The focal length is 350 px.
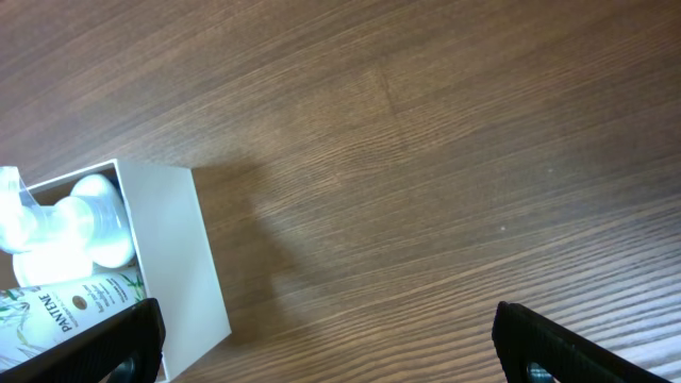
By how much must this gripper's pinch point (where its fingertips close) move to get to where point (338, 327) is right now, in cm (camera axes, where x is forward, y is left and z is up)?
(25.2, -0.2, -10.3)

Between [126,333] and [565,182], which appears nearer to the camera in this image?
[126,333]

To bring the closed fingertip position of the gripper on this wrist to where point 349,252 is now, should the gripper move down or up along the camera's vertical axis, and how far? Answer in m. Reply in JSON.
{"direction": "down", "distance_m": 0.028}

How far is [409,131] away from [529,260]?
0.164m

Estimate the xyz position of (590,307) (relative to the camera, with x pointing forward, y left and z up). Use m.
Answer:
(0.307, -0.227, -0.106)

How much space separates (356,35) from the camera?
1.155 ft

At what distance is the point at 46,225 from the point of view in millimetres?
234

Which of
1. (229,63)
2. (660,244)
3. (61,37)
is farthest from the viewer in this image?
(61,37)

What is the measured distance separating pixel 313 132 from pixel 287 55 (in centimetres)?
8.7

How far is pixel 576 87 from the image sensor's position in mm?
314

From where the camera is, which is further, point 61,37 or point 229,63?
point 61,37

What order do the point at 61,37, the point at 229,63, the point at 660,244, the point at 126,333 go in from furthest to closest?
the point at 61,37 → the point at 229,63 → the point at 660,244 → the point at 126,333

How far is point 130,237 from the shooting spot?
282mm

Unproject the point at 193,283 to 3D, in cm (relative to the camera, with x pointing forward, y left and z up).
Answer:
(32.7, 13.7, -8.9)

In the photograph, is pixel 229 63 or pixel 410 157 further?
pixel 229 63

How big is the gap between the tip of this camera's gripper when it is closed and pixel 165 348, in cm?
23.9

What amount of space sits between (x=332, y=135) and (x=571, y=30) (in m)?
0.243

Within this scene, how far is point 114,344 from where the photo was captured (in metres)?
0.073

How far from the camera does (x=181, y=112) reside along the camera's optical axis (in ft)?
1.263

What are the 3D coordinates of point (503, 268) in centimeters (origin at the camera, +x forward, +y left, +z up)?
(32.1, -15.5, -7.3)

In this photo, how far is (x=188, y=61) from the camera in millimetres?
385

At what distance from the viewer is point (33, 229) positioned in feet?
0.742

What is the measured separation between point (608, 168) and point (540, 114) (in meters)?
0.076

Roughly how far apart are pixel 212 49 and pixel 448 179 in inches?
11.39

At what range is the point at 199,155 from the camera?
0.379 metres

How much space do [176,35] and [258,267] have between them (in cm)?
27.7

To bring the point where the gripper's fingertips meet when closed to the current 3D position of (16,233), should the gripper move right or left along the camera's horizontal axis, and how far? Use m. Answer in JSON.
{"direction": "left", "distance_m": 0.208}
